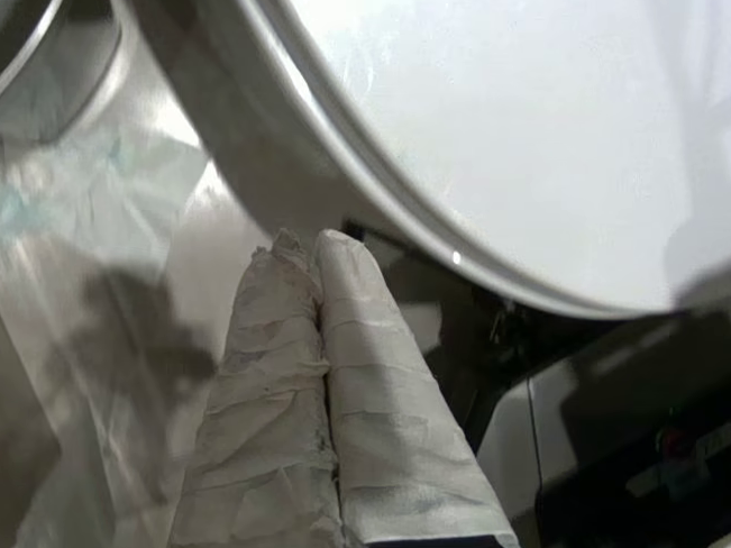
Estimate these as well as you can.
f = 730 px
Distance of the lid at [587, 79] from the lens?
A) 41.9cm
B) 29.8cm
A
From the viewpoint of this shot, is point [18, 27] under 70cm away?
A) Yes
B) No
A
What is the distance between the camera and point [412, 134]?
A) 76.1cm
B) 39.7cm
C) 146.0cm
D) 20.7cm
B
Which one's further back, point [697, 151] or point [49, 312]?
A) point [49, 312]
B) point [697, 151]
A
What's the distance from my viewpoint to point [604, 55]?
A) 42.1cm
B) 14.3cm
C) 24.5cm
A
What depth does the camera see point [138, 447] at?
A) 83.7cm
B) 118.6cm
A
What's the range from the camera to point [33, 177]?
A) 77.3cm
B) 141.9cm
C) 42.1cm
A
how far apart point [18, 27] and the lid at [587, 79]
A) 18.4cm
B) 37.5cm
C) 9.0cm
B
